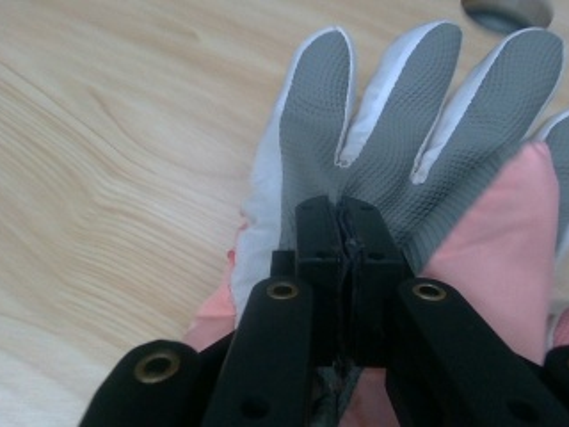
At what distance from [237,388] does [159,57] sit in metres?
0.197

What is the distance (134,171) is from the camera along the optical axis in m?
0.175

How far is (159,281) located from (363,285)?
98 millimetres

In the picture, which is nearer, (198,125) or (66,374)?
(66,374)

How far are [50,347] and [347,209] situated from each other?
0.120 m

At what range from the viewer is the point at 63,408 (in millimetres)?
133

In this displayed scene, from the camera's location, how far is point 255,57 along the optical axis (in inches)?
8.00

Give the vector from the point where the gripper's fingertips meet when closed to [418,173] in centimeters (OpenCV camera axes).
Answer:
(3.5, -2.0, 2.1)

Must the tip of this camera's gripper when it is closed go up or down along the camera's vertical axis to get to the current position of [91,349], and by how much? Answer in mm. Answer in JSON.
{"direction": "down", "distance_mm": 43}

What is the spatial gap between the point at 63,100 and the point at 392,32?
0.175m

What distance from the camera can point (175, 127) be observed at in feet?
0.607

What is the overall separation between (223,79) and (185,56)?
27 mm

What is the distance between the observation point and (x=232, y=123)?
185 millimetres

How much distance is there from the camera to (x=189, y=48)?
0.683ft

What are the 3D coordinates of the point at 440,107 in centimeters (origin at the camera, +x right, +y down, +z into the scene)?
(5.5, -3.7, 13.4)

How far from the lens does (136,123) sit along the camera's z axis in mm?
187

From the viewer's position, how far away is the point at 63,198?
0.557 ft

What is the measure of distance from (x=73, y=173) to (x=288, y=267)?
133 millimetres

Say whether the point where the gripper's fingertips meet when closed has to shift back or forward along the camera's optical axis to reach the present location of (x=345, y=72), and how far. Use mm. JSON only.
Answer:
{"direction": "forward", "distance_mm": 21}

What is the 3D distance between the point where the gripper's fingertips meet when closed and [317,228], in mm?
21

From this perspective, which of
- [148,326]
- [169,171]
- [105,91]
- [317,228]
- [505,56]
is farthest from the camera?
[105,91]

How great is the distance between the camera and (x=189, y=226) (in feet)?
0.529

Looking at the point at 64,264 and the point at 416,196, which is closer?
the point at 416,196

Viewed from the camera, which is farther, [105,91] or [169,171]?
[105,91]

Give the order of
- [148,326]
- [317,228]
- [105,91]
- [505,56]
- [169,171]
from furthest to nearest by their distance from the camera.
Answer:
[105,91], [169,171], [148,326], [505,56], [317,228]

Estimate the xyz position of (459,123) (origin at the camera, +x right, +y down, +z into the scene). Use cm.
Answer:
(5.9, -3.0, 12.7)

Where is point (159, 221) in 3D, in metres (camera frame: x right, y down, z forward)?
(-0.052, 0.003, 0.163)
